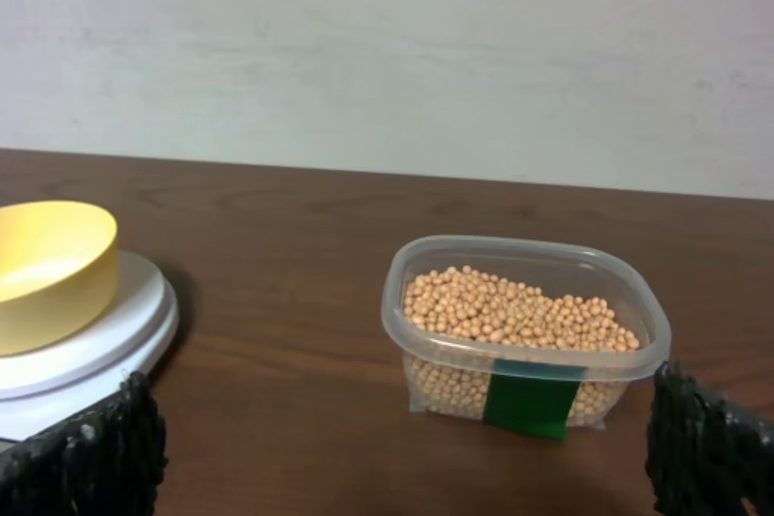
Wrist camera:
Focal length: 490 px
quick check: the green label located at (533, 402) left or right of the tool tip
right
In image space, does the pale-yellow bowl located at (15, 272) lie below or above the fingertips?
above
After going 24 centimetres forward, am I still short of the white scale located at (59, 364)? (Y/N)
N
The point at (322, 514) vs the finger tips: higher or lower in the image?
lower
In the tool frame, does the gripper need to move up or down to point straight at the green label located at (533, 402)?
down
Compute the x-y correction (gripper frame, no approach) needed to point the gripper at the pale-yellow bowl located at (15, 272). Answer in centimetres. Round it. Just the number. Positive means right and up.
-26, -8
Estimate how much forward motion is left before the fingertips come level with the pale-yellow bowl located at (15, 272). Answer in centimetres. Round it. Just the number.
22
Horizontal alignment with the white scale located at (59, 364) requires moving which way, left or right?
left
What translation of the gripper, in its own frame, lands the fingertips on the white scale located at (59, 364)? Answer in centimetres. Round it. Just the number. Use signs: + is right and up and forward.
-19, -10, 15
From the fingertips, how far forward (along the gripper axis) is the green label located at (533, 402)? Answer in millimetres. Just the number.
141
